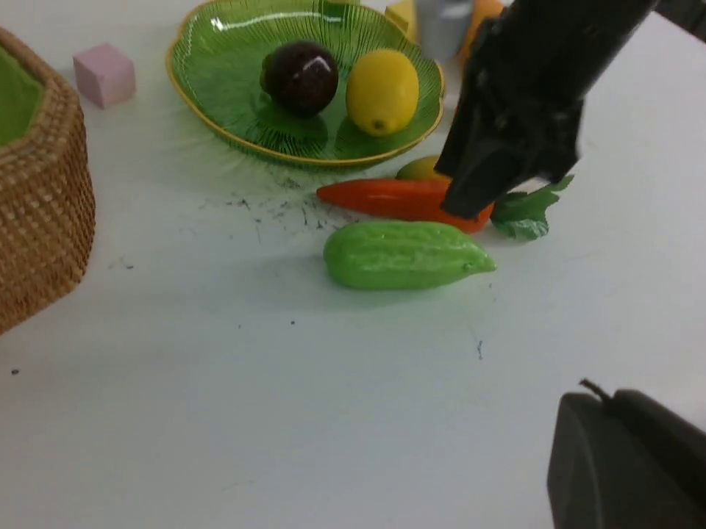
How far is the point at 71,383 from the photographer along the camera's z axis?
15.96 inches

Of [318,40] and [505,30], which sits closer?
[505,30]

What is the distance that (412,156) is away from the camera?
595mm

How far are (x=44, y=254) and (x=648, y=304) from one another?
1.453 feet

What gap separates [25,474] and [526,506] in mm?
296

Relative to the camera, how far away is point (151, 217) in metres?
0.504

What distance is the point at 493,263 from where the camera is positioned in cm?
49.8

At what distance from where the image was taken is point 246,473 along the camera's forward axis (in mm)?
396

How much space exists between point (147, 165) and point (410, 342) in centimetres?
25.3

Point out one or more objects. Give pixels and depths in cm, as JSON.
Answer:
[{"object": "green plate", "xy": [192, 81], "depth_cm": 58.1}, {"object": "lemon", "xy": [382, 90], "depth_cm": 56.3}, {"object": "dark purple fruit", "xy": [302, 67], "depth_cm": 55.6}]

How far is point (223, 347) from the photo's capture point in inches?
17.59

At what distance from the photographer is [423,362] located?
0.469 m

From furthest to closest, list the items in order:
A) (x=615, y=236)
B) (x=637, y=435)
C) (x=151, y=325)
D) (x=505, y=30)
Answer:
1. (x=615, y=236)
2. (x=151, y=325)
3. (x=505, y=30)
4. (x=637, y=435)

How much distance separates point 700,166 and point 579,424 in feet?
2.146

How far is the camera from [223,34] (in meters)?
0.623

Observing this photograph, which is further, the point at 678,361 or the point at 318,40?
the point at 318,40

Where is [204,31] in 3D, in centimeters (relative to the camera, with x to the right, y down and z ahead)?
(-13.6, -21.3, 60.9)

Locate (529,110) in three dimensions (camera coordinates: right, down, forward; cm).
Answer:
(9.3, -8.1, 35.4)
